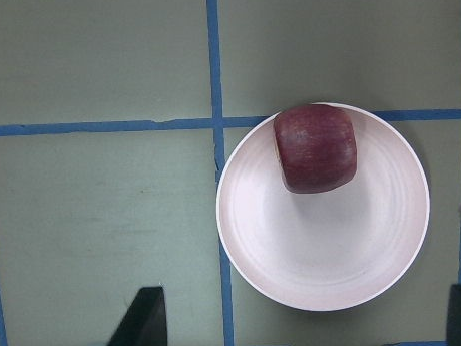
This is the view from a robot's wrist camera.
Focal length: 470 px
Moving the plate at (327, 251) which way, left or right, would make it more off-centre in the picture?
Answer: right
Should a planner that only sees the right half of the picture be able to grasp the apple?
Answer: yes
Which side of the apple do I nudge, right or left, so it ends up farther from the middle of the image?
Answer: left
